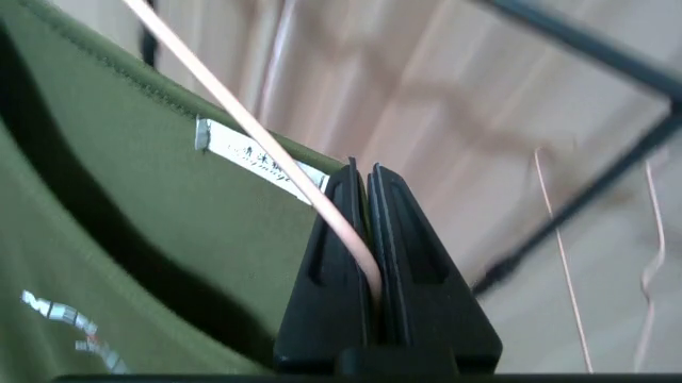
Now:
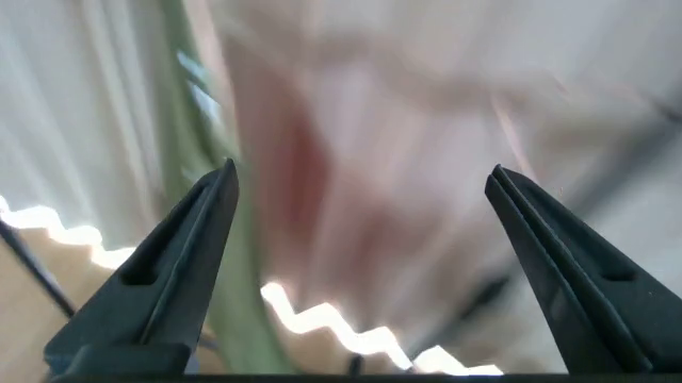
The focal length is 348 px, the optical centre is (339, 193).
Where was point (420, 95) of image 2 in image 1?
[461, 122]
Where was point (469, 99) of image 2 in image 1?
[496, 133]
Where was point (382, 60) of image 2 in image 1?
[439, 91]
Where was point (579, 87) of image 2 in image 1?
[576, 140]
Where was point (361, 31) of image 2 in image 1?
[431, 69]
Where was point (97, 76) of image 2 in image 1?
[236, 61]
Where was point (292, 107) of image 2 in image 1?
[366, 113]
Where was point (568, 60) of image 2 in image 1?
[570, 118]
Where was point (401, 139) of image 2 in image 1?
[439, 154]
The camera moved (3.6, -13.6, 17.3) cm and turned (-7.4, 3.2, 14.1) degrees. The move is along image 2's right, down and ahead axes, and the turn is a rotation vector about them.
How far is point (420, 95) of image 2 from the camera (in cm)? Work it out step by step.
In image 1: (461, 122)
Lens distortion: small
With the camera's turn undone = (461, 122) rotated by (7.4, -3.2, -14.1) degrees = (417, 49)
Shift in y = 49 − 95 = -46 px
Pixels from centre = 49 − 193 = -144 px
Depth = (focal length × move down − pixels from centre × move ahead) / shift = (348 × (-13.6) − (-144) × 17.3) / (-46) = (-4732.8 − (-2491.2)) / (-46) = -2241.6 / (-46) = 48.7 cm
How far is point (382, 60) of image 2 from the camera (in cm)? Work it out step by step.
In image 1: (439, 91)
Lens distortion: small
With the camera's turn undone = (439, 91) rotated by (7.4, -3.2, -14.1) degrees = (389, 22)
Shift in y = 22 − 60 = -38 px
Pixels from centre = 22 − 193 = -171 px
Depth = (focal length × move down − pixels from centre × move ahead) / shift = (348 × (-13.6) − (-171) × 17.3) / (-38) = (-4732.8 − (-2958.3)) / (-38) = -1774.5 / (-38) = 46.7 cm
